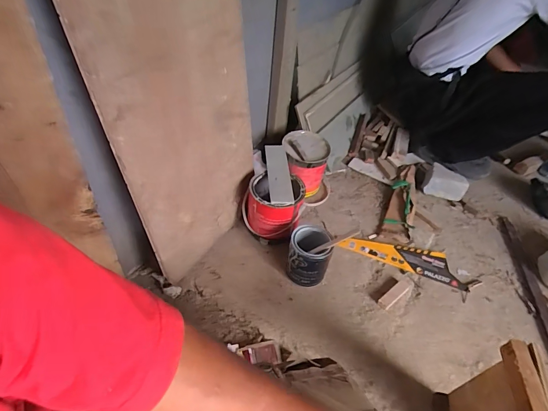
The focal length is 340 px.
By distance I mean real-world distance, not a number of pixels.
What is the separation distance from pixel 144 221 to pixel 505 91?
111.2 centimetres

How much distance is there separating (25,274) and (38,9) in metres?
0.39

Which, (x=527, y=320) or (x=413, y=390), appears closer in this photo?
(x=413, y=390)

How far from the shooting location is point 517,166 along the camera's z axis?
4.367 ft

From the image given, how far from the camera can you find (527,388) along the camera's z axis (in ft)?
1.37

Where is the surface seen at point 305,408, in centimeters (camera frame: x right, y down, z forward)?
(2.7, 17.4, 29.2)

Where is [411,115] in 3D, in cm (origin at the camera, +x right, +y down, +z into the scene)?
(53.9, -35.1, 133.2)

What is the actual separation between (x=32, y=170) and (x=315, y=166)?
71.6 cm

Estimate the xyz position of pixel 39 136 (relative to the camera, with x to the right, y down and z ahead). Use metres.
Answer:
(-0.338, -0.100, 0.491)

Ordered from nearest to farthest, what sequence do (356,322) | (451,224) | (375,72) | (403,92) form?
(356,322) → (451,224) → (403,92) → (375,72)

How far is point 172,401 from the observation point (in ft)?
0.82

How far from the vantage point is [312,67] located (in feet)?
3.85

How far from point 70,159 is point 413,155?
115.2 centimetres

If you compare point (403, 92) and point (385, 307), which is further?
point (403, 92)

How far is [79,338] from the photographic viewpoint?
0.702 ft

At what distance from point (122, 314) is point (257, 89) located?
0.87m

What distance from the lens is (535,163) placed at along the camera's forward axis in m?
1.33

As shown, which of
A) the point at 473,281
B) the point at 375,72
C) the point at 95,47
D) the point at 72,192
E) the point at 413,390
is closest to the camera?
the point at 95,47

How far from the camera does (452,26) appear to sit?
3.559ft

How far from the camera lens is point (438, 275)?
946 millimetres

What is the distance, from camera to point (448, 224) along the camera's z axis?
1.10 metres

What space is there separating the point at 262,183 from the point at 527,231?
34.02 inches

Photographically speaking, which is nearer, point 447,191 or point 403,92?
point 447,191
